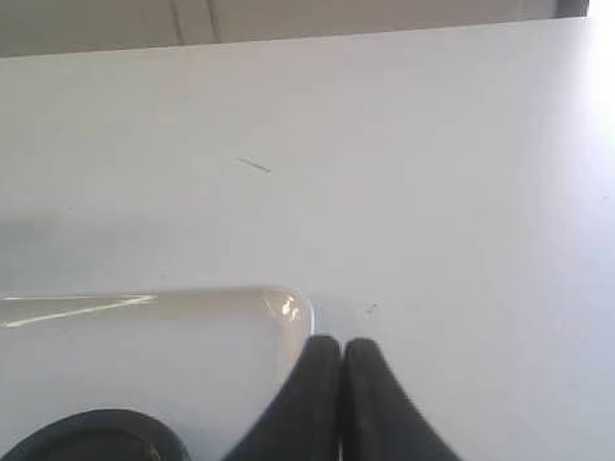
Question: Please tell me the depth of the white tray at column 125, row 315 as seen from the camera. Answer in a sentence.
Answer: Seen from the camera, the white tray at column 125, row 315 lies at a depth of 0.381 meters.

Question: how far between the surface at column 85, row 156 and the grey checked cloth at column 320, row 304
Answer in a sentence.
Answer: I can't find the grey checked cloth in this picture.

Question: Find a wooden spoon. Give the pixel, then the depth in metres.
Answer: I can't find the wooden spoon in this picture.

